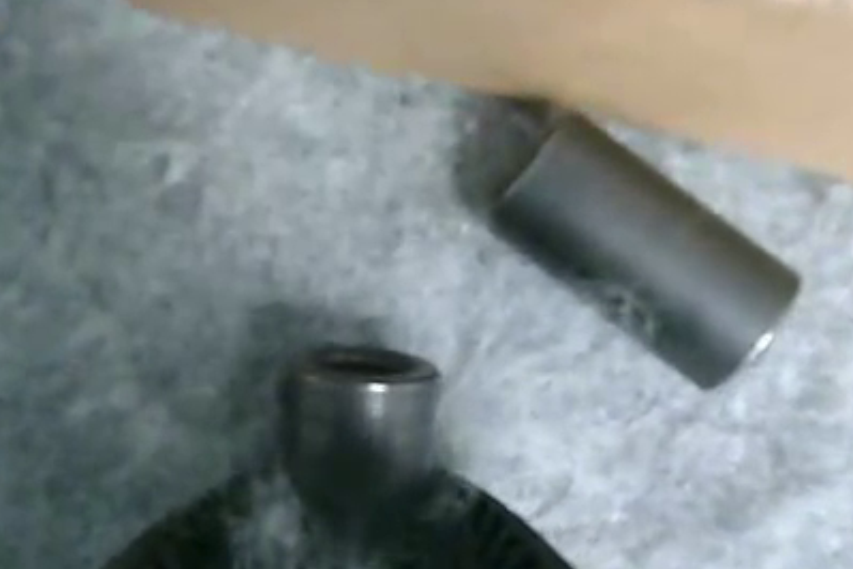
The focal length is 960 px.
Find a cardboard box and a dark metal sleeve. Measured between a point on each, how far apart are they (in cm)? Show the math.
Cardboard box: at (616, 33), depth ≈ 9.9 cm
Dark metal sleeve: at (663, 264), depth ≈ 11.2 cm
Difference in the image plane ≈ 2.4 cm
Depth difference = 11.2 - 9.9 = 1.3 cm
Total distance = sqrt(difference in the image plane^2 + depth difference^2) = sqrt(2.4^2 + 1.3^2) = 2.7 cm
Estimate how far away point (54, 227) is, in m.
0.12
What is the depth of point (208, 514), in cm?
10.9
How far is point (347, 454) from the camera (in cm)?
10.3
